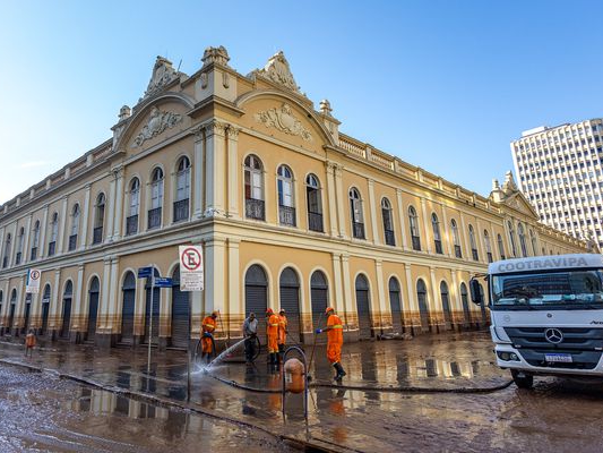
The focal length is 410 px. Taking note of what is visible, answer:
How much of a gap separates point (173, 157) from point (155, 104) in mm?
3053

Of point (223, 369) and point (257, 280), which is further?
point (257, 280)

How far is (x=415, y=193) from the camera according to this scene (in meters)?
24.4

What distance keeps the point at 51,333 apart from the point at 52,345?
3.47 m

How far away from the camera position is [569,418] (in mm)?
5805

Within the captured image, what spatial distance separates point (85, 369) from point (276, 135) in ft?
35.8

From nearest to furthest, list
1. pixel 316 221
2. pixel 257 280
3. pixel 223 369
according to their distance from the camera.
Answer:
pixel 223 369 < pixel 257 280 < pixel 316 221

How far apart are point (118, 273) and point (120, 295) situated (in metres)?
0.93

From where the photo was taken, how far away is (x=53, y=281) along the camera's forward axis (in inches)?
800

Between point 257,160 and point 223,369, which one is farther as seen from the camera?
point 257,160

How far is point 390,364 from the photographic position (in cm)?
1118

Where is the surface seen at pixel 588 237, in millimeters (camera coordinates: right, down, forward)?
(40309, 1470, 62512)

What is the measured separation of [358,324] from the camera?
18.0 m

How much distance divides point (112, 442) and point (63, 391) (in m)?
4.07

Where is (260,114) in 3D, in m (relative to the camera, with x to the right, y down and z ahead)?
(-1.68, -4.46, 16.08)

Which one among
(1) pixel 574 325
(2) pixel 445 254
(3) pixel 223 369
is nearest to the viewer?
(1) pixel 574 325

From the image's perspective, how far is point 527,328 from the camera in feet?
24.3

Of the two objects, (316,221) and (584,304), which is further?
(316,221)

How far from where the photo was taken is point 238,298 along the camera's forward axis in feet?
43.8

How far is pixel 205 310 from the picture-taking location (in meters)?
12.9

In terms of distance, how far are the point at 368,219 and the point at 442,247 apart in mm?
7641

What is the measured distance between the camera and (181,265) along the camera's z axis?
26.2 ft

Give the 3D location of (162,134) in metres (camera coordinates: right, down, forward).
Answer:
(-5.85, -3.87, 16.39)
